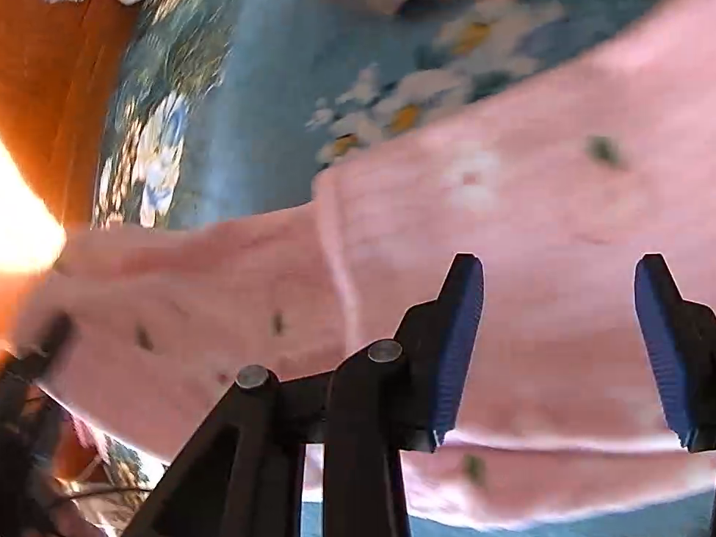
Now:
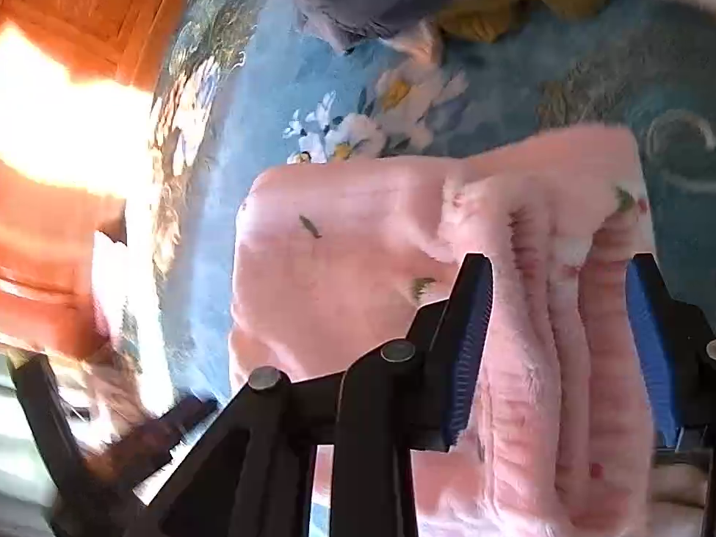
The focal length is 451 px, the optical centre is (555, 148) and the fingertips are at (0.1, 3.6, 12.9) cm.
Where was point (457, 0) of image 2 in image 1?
out of view
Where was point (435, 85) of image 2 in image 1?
[522, 18]
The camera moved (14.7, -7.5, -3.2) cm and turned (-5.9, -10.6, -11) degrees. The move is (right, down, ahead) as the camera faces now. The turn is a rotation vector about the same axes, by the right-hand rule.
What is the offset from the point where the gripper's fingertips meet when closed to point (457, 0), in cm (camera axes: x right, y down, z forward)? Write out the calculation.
Match in image 1: out of view, so can't triangulate
Estimated depth ~ 28.0 cm
Right of the camera ~ -6.4 cm
Down from the camera ~ -9.8 cm
From the fingertips = (right, down, depth) - fingertips = (-6.4, -9.8, 28.0) - (0.1, 3.6, 12.9) = (-6.5, -13.4, 15.1) cm
If I closed now, would that point be between the fingertips? no
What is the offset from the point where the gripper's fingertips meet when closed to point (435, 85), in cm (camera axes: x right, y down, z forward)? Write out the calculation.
Match in image 1: (522, 18)
Lens distortion: small
Corrected for the turn = (522, 18) rotated by (5.9, 10.6, 11) degrees = (637, -31)
Shift in x = 637 - 435 = 202 px
Pixels from centre = 637 - 555 = 82 px
Depth = (focal length * move right - pixels from centre * move ahead) / shift = (451 * 14.7 - 82 * (-3.2)) / 202 = (6629.7 - (-262.4)) / 202 = 6892.1 / 202 = 34.1 cm
Right of the camera ~ -9.3 cm
Down from the camera ~ -4.9 cm
From the fingertips = (right, down, depth) - fingertips = (-9.3, -4.9, 34.1) - (0.1, 3.6, 12.9) = (-9.4, -8.5, 21.2) cm
If I closed now, would that point be between the fingertips? no
